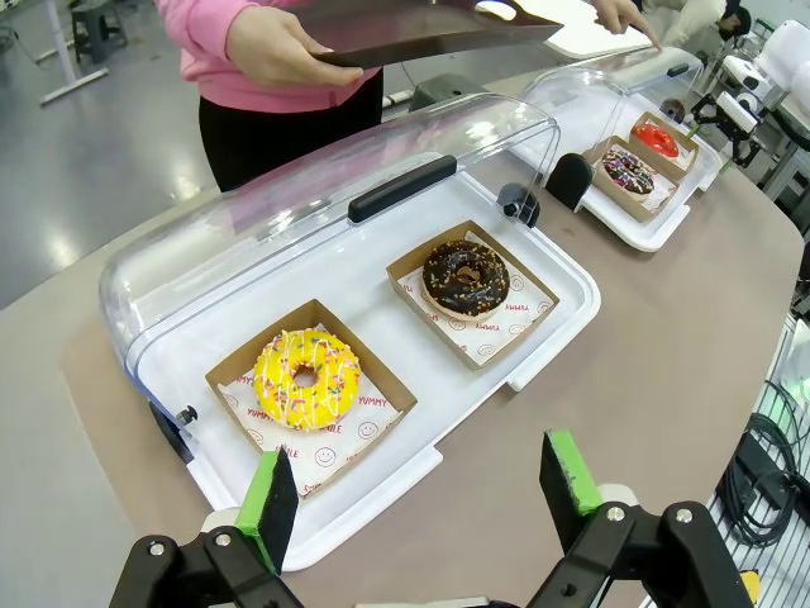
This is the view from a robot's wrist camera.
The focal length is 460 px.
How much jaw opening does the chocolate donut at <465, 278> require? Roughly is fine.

Approximately 0.09 m.

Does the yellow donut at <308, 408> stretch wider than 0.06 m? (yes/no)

Yes.

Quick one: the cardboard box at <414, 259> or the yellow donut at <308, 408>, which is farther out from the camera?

The cardboard box.

